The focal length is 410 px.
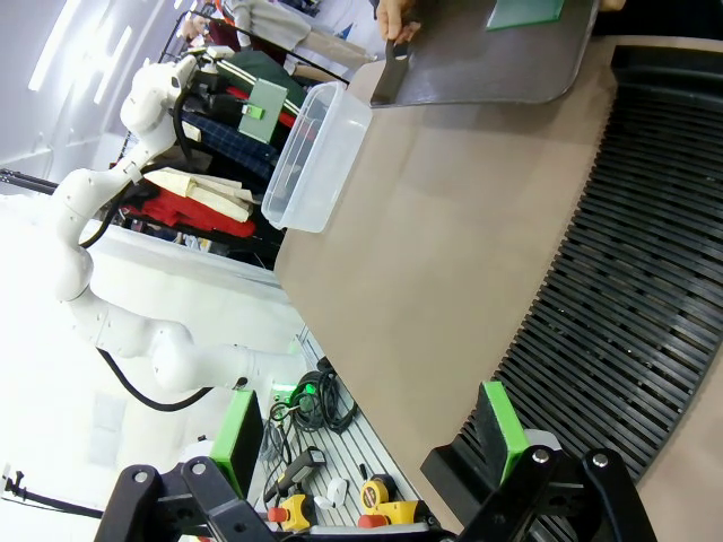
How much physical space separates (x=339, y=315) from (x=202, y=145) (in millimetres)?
1450

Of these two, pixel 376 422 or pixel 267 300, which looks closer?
pixel 376 422

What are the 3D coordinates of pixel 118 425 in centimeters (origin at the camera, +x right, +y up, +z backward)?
(-137.4, -82.4, -191.8)

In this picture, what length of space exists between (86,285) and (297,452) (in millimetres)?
641

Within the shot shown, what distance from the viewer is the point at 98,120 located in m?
4.34

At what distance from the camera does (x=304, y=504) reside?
33.09 inches

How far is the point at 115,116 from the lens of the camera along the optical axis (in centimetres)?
486.6

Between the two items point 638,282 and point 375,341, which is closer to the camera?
point 638,282

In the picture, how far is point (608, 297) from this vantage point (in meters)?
0.30

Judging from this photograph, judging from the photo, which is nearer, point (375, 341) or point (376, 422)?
point (376, 422)

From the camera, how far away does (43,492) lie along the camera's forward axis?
1.71 meters

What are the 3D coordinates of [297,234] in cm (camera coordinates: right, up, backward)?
(-15.8, 11.1, -99.8)

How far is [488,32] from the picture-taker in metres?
0.45

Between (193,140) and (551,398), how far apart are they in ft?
6.04

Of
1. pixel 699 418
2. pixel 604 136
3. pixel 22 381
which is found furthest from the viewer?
pixel 22 381

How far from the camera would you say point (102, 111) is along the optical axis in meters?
4.35

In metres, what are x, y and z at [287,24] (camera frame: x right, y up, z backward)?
(-0.578, 1.989, -2.723)

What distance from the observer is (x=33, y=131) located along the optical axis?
2504 mm

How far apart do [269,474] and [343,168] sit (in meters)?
0.85

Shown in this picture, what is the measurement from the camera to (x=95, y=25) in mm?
2766

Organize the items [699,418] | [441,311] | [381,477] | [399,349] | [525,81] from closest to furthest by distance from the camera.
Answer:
[699,418], [525,81], [441,311], [399,349], [381,477]

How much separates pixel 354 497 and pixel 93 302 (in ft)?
2.32

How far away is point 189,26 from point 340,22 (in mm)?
1730
